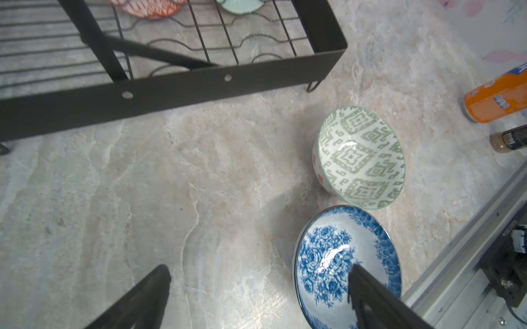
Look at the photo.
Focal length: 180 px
To drag the dish rack seen at 101,45 toward the middle of the image, which side of it do you hold, right or left?
=> right
Which direction, right or left, would a camera pan that heads toward the dish rack seen at 101,45?
=> left
